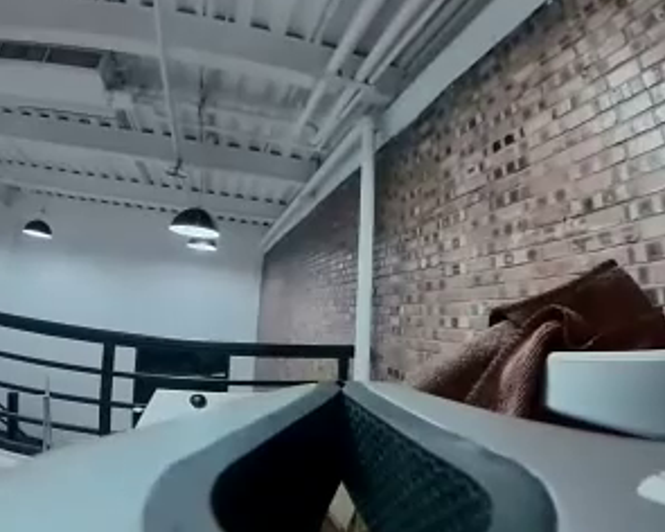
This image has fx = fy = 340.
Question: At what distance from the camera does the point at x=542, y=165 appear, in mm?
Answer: That's 1071 mm.

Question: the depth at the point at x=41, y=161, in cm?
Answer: 424.7 cm.

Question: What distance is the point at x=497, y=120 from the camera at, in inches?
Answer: About 50.5 in.

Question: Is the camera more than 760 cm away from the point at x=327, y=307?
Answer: no

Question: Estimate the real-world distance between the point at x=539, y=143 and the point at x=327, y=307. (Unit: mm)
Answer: 2378 mm

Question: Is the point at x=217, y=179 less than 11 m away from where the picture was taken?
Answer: yes

